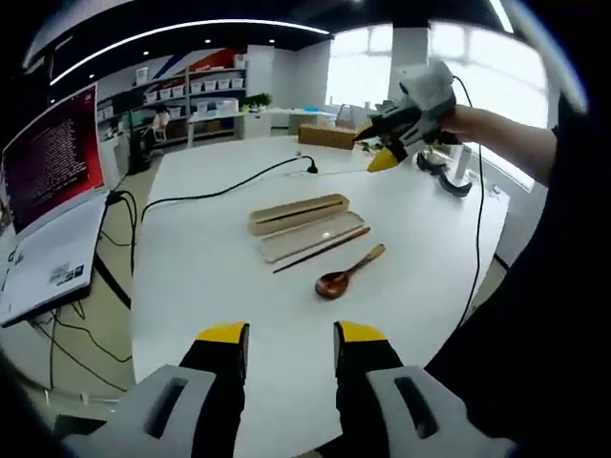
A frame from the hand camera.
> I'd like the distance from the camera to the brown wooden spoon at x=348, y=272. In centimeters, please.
Somewhere near 31.7 centimeters.
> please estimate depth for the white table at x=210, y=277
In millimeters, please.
298 millimeters.
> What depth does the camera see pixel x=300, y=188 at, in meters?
The camera is 0.563 meters from pixel x=300, y=188.
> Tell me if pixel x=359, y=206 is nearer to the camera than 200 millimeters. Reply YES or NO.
NO
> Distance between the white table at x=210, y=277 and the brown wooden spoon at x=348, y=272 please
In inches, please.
Best guess: 8.9 inches.
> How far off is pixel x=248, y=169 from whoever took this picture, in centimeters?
It's roughly 66.1 centimeters from the lens.
